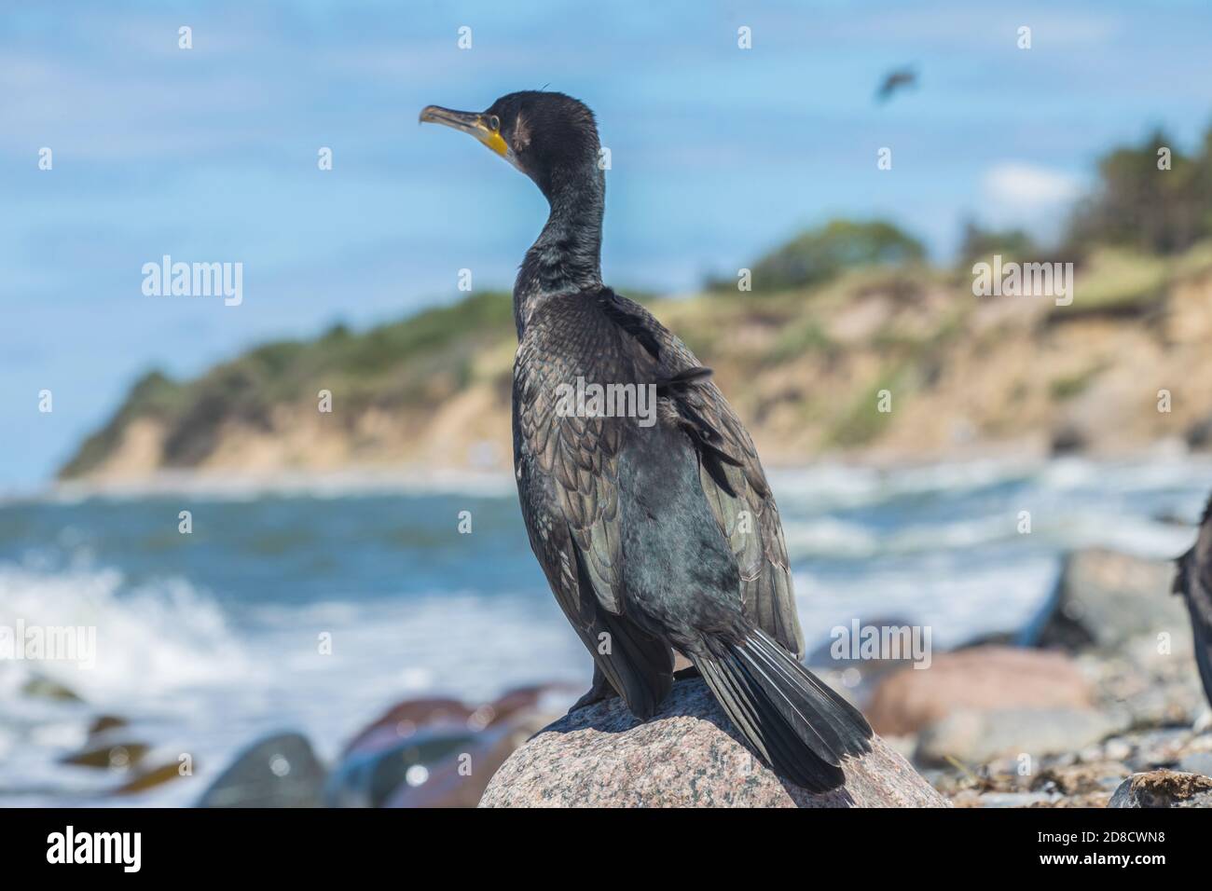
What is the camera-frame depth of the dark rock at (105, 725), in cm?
1221.9
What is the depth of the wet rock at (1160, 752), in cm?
641.8
